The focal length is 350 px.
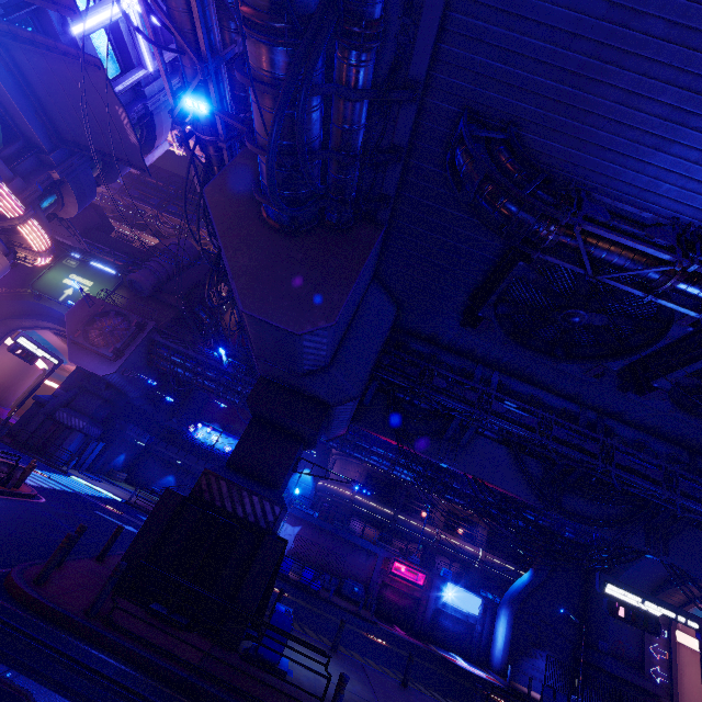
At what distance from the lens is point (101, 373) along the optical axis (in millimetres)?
29453

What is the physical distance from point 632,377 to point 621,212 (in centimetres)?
672

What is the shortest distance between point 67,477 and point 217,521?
896 inches

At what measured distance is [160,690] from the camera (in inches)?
259

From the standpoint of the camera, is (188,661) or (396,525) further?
(396,525)

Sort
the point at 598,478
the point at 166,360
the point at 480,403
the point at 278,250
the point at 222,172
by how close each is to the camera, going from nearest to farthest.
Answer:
the point at 278,250 < the point at 222,172 < the point at 480,403 < the point at 598,478 < the point at 166,360

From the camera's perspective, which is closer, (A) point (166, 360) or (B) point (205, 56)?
(B) point (205, 56)

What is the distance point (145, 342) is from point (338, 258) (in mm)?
28175

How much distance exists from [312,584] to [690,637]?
3152 centimetres

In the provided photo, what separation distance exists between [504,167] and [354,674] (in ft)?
52.4

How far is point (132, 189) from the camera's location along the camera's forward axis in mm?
64875

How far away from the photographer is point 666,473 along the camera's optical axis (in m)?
13.5

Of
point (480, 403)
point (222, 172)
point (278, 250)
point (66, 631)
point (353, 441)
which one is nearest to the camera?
point (66, 631)

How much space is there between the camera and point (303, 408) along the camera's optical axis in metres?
13.1

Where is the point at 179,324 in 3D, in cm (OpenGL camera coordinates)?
(-1955, 306, -3997)

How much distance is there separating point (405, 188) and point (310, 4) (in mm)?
5003

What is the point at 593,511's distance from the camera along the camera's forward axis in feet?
53.6

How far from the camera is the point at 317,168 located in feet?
31.7

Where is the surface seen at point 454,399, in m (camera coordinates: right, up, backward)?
(4.18, -1.97, -14.14)

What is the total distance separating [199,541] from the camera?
1030 cm

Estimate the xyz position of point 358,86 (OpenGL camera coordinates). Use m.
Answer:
(0.16, 5.81, -7.70)

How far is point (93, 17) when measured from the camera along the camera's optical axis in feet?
45.1

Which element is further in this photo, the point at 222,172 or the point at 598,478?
the point at 598,478
